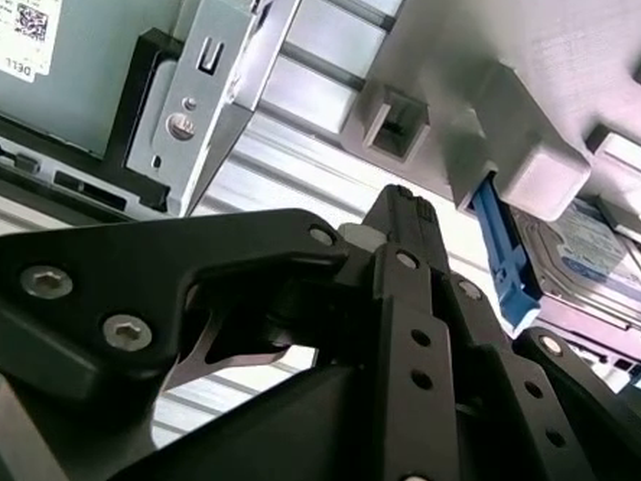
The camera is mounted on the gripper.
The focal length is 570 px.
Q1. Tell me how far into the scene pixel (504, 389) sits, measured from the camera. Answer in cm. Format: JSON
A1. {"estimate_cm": 9.1}

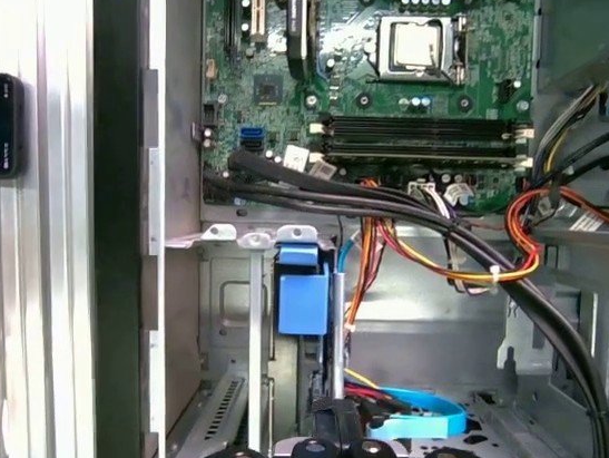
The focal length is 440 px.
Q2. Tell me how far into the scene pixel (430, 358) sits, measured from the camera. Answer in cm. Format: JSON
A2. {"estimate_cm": 34.8}

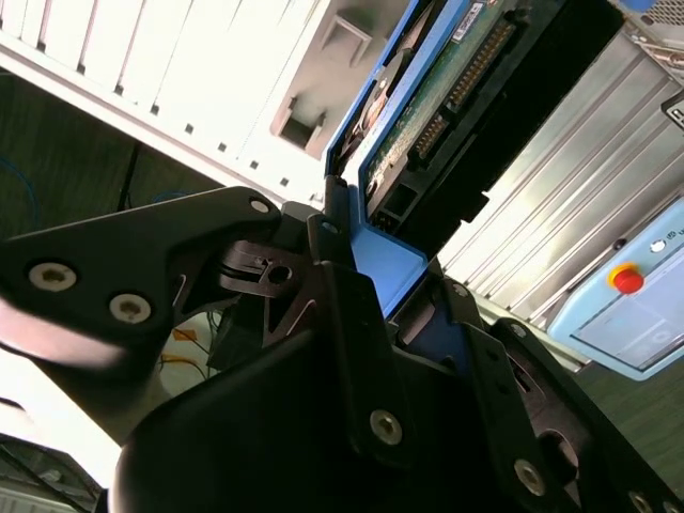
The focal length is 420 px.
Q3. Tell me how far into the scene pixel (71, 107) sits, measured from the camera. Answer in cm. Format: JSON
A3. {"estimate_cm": 124.6}

